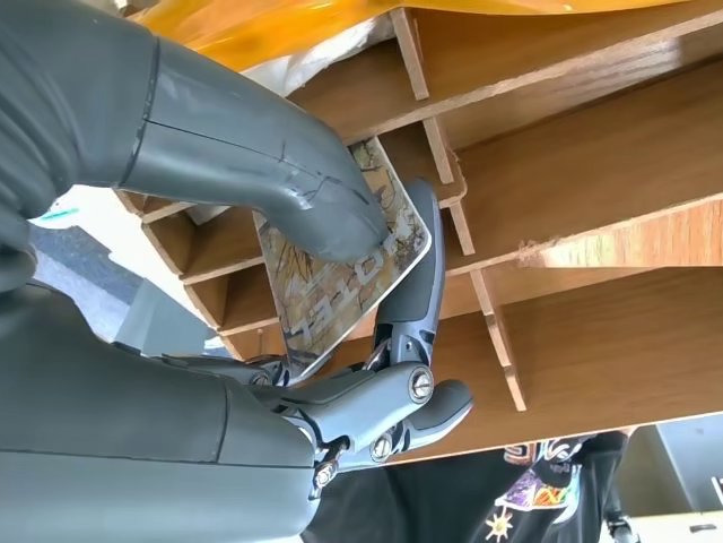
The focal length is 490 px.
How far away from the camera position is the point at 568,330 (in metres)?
0.237

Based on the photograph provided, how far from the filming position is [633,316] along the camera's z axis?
0.752ft

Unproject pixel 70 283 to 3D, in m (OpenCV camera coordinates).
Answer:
(-0.935, 0.039, 1.564)

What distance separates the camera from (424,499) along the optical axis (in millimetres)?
636

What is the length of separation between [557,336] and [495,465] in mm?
499

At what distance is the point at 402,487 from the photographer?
635 millimetres

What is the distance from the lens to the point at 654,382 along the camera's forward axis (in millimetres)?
212

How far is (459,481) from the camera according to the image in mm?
651

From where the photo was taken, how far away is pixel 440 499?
2.096 feet

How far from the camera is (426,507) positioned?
24.94 inches

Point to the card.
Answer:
[348, 273]

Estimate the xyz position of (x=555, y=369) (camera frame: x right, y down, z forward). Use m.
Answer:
(0.093, 0.047, 0.230)
